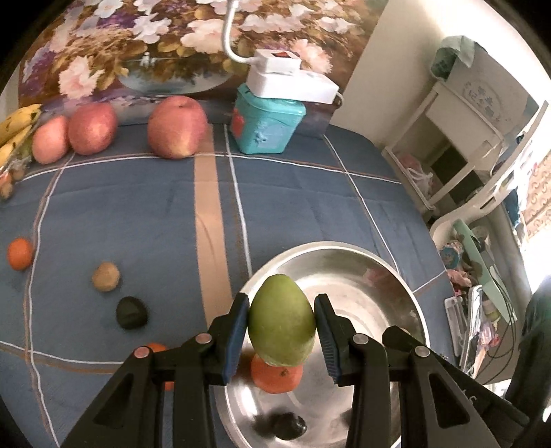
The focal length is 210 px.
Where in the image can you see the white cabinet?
[496, 92]

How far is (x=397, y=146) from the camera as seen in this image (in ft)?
1.531

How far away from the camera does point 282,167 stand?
0.893 feet

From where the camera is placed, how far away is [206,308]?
0.509ft

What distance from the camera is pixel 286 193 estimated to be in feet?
0.805

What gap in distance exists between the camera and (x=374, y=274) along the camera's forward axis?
0.214 m

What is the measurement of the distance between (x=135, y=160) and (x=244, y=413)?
0.275m

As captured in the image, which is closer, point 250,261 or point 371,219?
point 250,261

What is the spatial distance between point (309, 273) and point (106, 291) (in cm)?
18.1

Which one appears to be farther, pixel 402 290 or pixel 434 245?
pixel 434 245

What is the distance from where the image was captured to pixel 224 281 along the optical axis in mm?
170

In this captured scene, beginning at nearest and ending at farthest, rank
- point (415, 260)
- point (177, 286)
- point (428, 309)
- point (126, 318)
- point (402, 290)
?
1. point (126, 318)
2. point (177, 286)
3. point (402, 290)
4. point (428, 309)
5. point (415, 260)

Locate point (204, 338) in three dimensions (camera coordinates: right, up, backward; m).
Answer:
(-0.030, -0.039, -0.076)

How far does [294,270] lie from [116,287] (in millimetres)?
156

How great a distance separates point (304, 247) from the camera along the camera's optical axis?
0.181 meters

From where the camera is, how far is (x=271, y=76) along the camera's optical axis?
17.8 cm

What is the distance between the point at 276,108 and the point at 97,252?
240mm

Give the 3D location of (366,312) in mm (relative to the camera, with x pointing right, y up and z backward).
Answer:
(96, -78, -208)
